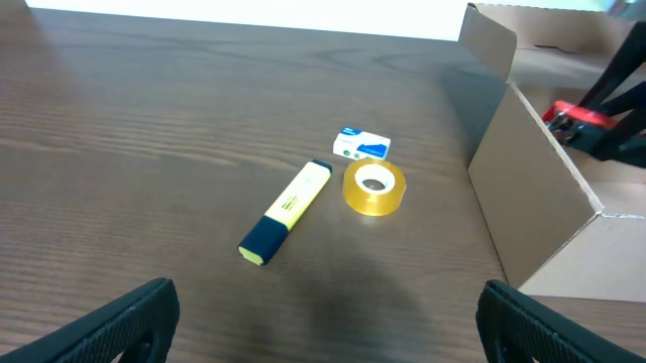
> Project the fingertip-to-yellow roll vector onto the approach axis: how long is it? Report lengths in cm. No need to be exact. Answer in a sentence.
I'd say 17 cm.
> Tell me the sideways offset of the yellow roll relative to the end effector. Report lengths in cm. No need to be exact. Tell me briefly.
Estimate: 4 cm to the right.
